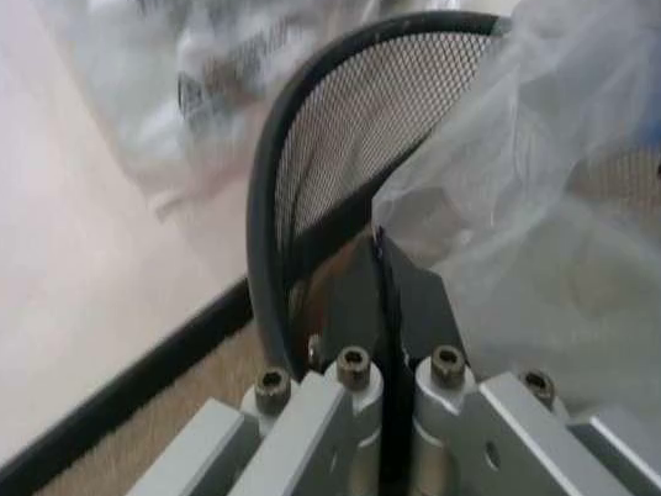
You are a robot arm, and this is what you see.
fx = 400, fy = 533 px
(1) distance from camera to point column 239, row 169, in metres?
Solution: About 0.343 metres.
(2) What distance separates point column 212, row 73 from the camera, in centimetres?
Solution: About 31.0 centimetres.
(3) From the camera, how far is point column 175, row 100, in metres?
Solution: About 0.302 metres.
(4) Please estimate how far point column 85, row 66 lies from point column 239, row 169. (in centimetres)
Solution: About 12.0 centimetres.
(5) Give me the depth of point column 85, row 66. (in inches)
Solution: About 10.5 inches.
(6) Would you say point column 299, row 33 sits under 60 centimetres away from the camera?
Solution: Yes.
